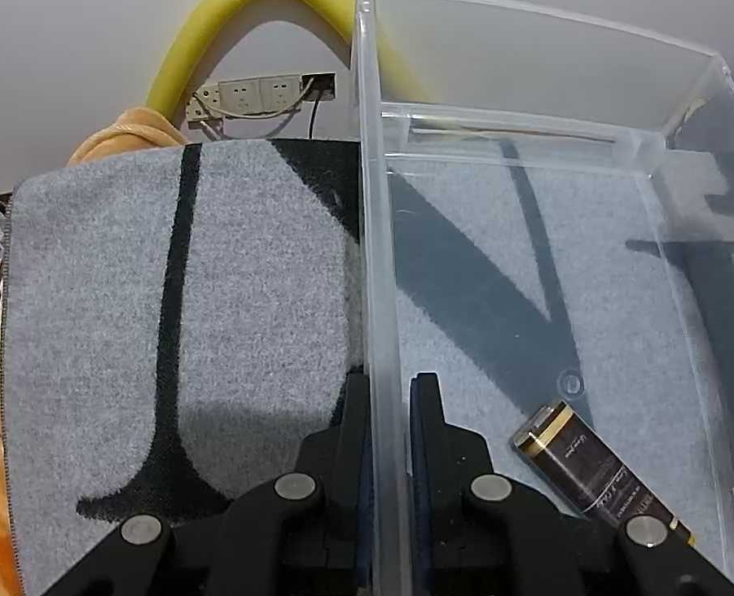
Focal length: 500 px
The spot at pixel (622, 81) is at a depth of 7.1 in.
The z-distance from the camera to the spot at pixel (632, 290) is 7.5 in.
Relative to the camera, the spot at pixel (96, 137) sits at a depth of 14.2 in.
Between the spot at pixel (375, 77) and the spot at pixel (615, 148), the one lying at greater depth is the spot at pixel (615, 148).
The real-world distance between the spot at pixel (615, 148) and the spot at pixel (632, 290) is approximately 2.9 in.
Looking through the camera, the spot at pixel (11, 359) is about 6.2 in away.
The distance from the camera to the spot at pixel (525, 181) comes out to 8.3 in.
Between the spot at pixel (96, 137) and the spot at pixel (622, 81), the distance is 15.2 in.
